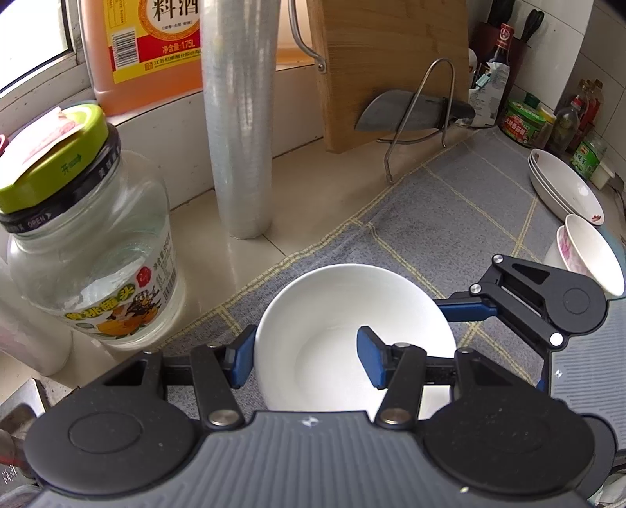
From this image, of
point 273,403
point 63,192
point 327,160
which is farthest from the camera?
point 327,160

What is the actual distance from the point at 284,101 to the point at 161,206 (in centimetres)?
19.5

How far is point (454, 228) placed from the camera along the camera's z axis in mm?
285

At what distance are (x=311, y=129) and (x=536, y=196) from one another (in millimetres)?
373

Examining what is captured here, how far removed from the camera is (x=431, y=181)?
331 mm

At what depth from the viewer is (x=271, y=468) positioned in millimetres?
45

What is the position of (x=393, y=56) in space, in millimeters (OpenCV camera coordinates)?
(84, -208, 232)

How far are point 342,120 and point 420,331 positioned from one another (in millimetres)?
182

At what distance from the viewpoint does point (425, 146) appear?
38.1 cm

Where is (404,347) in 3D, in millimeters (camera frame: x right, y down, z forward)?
(36, 33, 104)

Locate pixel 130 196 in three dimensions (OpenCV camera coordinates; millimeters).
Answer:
(-94, -34, 129)

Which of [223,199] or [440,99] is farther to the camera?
[440,99]

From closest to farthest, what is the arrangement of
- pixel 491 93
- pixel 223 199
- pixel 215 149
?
pixel 215 149 → pixel 223 199 → pixel 491 93

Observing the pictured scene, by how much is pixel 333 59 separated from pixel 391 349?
21.3 cm

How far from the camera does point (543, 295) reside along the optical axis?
0.123 metres

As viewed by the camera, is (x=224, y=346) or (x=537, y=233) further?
(x=537, y=233)

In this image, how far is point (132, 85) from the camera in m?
0.161

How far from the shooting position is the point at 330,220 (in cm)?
27.2

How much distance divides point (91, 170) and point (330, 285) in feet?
0.454

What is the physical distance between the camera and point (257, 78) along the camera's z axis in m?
0.149

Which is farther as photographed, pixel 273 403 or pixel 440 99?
pixel 440 99

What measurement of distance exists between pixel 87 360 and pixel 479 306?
0.273 m

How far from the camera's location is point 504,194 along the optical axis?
346 millimetres
